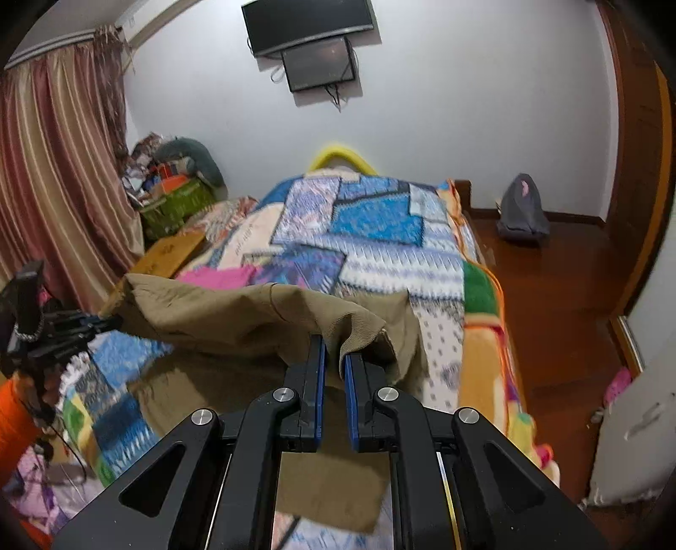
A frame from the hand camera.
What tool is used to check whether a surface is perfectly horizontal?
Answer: A spirit level
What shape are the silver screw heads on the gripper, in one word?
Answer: Round
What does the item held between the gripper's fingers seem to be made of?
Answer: Woven fabric
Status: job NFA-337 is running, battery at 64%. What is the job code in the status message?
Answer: NFA-337
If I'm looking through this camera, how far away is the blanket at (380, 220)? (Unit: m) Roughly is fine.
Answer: 0.59 metres
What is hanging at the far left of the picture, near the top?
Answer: It is a striped curtain.
